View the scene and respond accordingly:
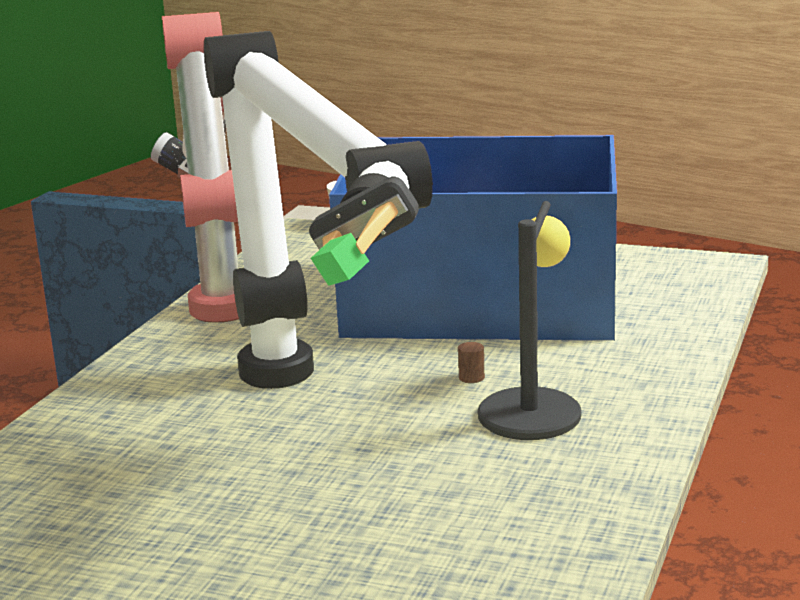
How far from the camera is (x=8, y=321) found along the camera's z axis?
14.994 ft

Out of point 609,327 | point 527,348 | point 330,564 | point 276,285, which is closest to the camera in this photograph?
point 330,564

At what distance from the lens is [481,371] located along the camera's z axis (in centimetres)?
187.6

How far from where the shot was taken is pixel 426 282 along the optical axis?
1990 mm

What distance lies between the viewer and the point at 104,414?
6.032 ft

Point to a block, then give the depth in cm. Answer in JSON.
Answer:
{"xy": [339, 259], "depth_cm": 140.3}

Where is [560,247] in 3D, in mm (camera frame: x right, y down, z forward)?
(207, -68, 1797)

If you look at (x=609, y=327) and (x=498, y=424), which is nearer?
(x=498, y=424)

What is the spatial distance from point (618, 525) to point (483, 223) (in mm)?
564

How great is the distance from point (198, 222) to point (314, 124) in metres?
0.432

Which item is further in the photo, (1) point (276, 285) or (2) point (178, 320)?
(2) point (178, 320)

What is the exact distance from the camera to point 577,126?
5.201 m

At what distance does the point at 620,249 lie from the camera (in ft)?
7.667

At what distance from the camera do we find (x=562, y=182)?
2.215 m

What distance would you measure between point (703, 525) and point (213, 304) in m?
1.567

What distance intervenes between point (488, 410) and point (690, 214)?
11.285 feet

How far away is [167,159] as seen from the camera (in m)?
2.446

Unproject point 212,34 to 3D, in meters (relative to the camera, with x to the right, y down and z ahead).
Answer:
(-0.279, -0.395, 2.071)
